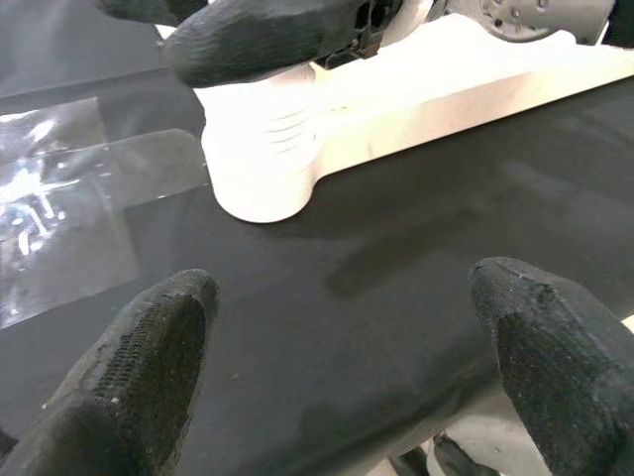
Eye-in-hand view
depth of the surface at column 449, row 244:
207 millimetres
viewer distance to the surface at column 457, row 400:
171 millimetres
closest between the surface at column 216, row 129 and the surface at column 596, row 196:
the surface at column 216, row 129
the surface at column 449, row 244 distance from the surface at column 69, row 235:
183 millimetres
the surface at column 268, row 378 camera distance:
164 millimetres
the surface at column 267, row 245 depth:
194 millimetres
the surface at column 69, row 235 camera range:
186 millimetres
